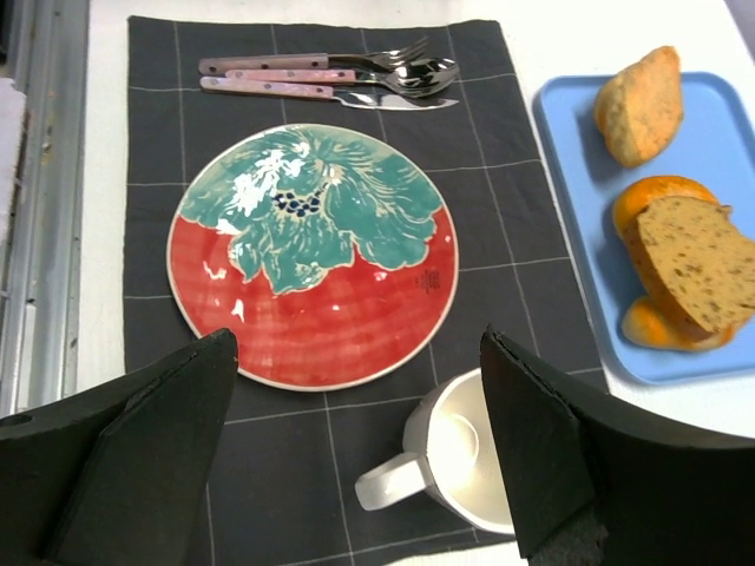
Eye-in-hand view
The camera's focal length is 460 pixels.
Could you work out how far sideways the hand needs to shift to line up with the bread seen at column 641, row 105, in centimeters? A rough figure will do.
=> 23 centimeters right.
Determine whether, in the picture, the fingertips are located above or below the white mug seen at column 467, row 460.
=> Above.
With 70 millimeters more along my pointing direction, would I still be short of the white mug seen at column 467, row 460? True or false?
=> False.
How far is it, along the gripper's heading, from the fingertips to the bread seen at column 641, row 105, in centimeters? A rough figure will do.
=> 30 centimeters.
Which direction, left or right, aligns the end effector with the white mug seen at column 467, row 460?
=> Right.
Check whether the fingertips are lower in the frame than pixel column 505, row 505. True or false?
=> False.
